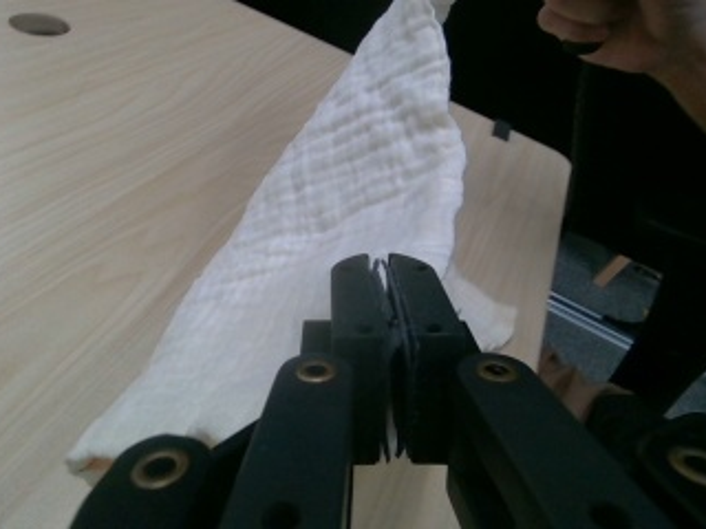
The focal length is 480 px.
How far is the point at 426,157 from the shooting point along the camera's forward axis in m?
0.185

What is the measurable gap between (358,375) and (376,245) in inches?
3.81

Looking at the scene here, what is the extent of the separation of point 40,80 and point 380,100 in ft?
1.078

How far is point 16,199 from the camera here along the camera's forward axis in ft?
0.934

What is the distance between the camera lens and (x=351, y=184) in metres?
0.193

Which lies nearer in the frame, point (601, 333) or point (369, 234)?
point (369, 234)

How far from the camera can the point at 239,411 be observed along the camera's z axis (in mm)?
147

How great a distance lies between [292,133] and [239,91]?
0.246 ft

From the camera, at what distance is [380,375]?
0.082 m

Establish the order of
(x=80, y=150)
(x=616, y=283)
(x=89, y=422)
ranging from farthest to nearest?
(x=616, y=283) > (x=80, y=150) > (x=89, y=422)

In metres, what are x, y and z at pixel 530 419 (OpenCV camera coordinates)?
(0.023, 0.020, 0.063)

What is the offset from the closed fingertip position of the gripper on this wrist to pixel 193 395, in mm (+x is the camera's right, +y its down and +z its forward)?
(-59, 37, 47)

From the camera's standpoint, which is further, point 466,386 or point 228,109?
point 228,109

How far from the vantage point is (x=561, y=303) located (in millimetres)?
1445

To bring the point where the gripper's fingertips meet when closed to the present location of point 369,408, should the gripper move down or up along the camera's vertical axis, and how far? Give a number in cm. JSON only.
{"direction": "down", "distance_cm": 1.7}

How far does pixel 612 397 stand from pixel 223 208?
342 millimetres

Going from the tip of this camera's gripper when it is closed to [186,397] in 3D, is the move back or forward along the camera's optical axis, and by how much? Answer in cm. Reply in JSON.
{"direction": "forward", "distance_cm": 4.7}

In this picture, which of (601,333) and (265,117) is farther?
(601,333)

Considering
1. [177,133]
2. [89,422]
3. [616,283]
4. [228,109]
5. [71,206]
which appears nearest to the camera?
[89,422]

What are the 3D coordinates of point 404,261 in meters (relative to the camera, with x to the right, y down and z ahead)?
(0.013, -0.001, 0.119)

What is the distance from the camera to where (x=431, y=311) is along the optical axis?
0.088 meters

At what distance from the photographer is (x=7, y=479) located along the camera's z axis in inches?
7.36

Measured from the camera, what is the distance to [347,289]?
0.328 ft

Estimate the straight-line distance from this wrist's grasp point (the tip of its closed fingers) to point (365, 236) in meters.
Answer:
0.069

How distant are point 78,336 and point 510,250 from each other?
316mm

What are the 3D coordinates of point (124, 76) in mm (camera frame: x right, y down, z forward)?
(-202, -167, 413)

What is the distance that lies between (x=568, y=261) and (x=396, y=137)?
1.614m
